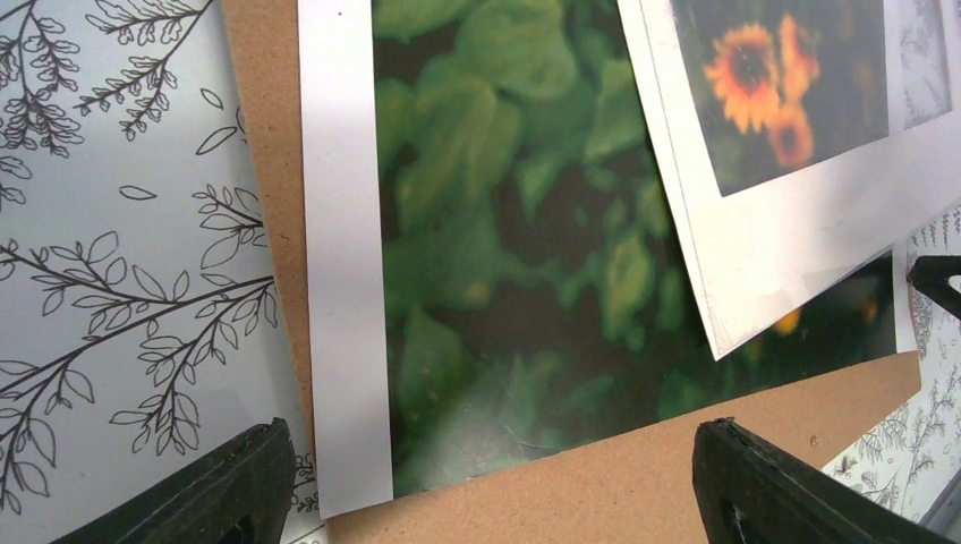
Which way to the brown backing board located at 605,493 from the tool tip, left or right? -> right
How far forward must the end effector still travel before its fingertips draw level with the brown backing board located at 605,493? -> 1.3 inches more.
